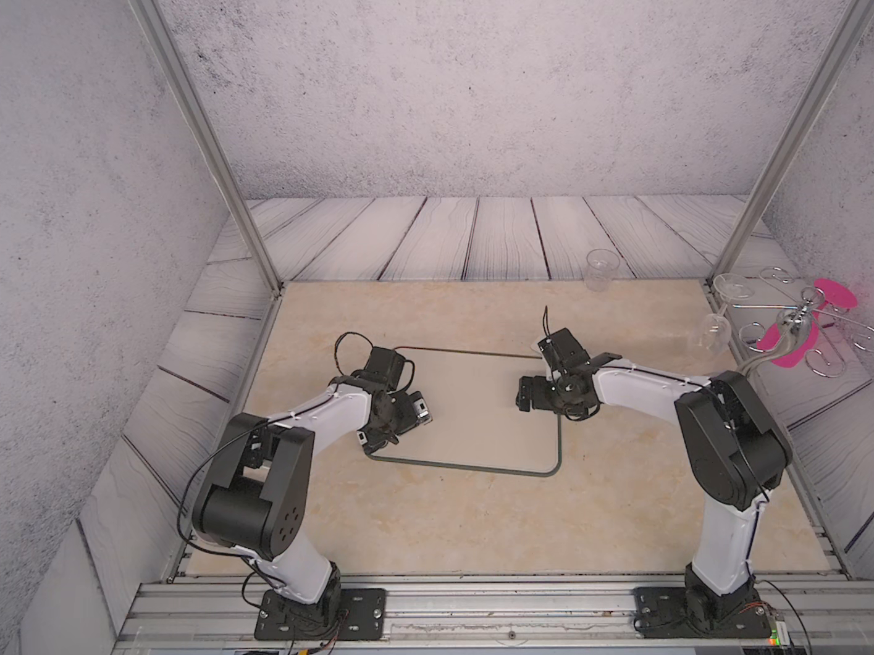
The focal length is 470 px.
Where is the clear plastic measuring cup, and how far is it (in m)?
(602, 263), 1.221 m
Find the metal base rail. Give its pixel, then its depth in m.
(809, 609), 0.757 m
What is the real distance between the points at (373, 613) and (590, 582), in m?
0.36
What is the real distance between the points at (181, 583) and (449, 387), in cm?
59.5
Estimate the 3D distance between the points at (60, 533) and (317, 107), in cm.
80.7
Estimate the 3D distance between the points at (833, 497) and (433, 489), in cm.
75.7
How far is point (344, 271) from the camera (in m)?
1.25
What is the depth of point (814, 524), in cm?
85.7
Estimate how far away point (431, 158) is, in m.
1.01
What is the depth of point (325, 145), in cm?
98.9
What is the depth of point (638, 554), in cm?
81.2
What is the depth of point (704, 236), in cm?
117.0
